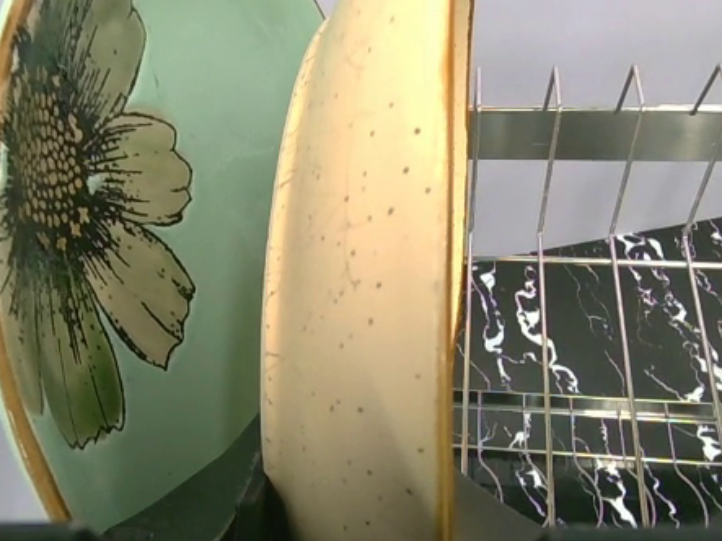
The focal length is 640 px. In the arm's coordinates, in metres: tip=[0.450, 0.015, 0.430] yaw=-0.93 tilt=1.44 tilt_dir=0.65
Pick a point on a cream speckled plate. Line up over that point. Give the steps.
Cream speckled plate: at (369, 268)
Where the gripper would land: (338, 420)
Gap right in the picture: about 0.013 m
Gap up in the picture: about -0.016 m (measured in the arm's xy plane; from this camera angle, the point appears above the landing spot)
Picture right, in the arm's axes = (cos(yaw), sin(yaw)) = (cos(-0.93), sin(-0.93)) = (0.598, -0.802)
Picture up, in the arm's axes = (-sin(yaw), cos(yaw)) = (0.802, 0.598)
Move = gap right * picture right + gap up * picture up = 0.013 * (0.598, -0.802) + (-0.016) * (0.802, 0.598) = (-0.005, -0.020) m
Goal = tip + move = (0.450, 0.015) + (-0.005, -0.020) = (0.445, -0.005) m
Distance to move = sqrt((-0.005)^2 + (-0.020)^2) = 0.021 m
Lined up already (within 0.02 m)? 0.021 >= 0.02, so no
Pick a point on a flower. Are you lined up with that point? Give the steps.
Flower: at (100, 219)
Where the gripper would land: (338, 420)
Gap right in the picture: about -0.043 m
Gap up in the picture: about 0.023 m
Picture right, in the arm's axes = (cos(yaw), sin(yaw)) = (cos(-0.93), sin(-0.93)) = (0.598, -0.802)
Picture up, in the arm's axes = (-sin(yaw), cos(yaw)) = (0.802, 0.598)
Move = gap right * picture right + gap up * picture up = -0.043 * (0.598, -0.802) + 0.023 * (0.802, 0.598) = (-0.007, 0.048) m
Goal = tip + move = (0.450, 0.015) + (-0.007, 0.048) = (0.443, 0.063) m
Distance to move = sqrt((-0.007)^2 + 0.048^2) = 0.049 m
Lined up (within 0.02 m)? 0.049 >= 0.02, so no
